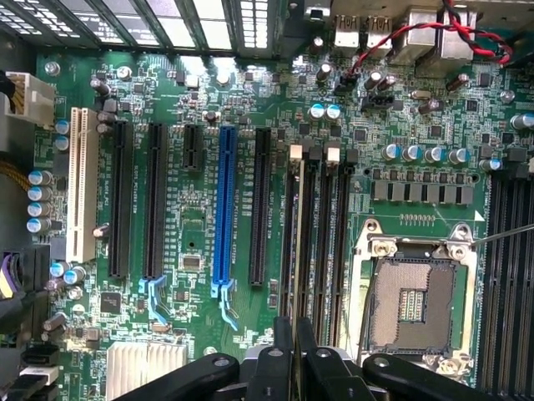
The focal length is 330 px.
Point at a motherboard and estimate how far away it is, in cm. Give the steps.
Pixel: (225, 195)
Edge pixels: (28, 225), (486, 229)
Apparent size = sqrt((486 - 28)**2 + (229 - 225)**2) = 458 px
True size ~ 27.2 cm
Depth = focal length * true size / apparent size = 330 * 27.2 / 458 = 19.6 cm
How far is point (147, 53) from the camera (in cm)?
19.3
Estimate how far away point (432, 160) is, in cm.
19.2
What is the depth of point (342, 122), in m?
0.197
